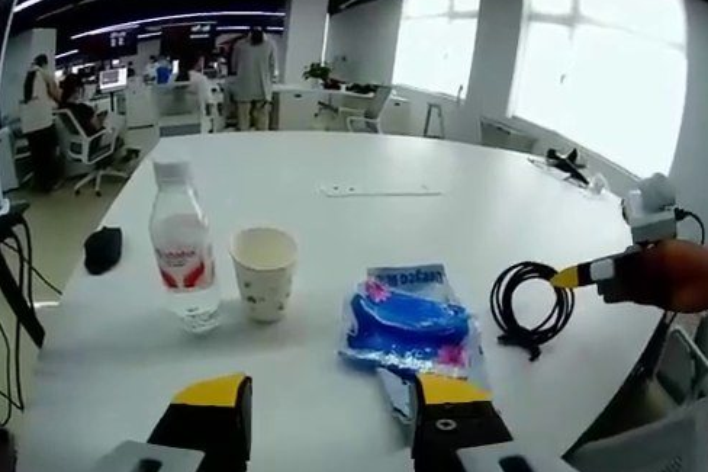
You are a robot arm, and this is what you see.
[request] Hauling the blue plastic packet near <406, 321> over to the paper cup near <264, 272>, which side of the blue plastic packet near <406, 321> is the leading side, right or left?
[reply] Left.
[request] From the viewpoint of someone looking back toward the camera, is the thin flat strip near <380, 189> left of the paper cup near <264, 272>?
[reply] Yes.
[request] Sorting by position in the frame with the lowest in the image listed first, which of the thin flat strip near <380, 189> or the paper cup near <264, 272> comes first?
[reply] The paper cup.
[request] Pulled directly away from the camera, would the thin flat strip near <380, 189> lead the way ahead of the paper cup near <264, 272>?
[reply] Yes.
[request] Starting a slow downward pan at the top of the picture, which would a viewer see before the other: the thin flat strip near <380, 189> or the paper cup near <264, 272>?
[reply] The thin flat strip.
